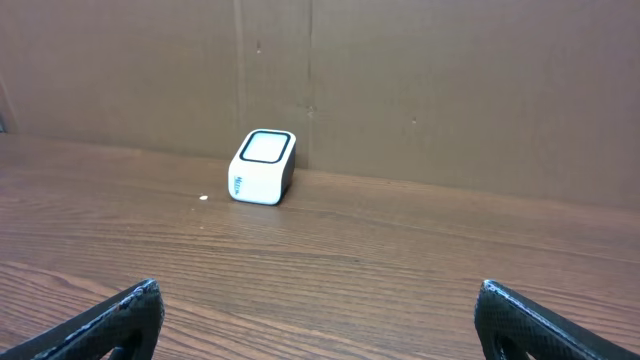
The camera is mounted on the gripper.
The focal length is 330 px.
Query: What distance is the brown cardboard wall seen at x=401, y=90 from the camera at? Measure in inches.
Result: 22.2 inches
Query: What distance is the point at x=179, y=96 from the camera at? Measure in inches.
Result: 26.6 inches
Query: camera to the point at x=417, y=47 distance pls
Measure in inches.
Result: 20.9 inches
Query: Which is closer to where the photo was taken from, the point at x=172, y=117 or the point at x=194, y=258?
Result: the point at x=194, y=258
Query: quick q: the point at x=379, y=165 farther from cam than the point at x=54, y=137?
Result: no
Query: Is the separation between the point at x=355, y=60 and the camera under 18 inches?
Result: no
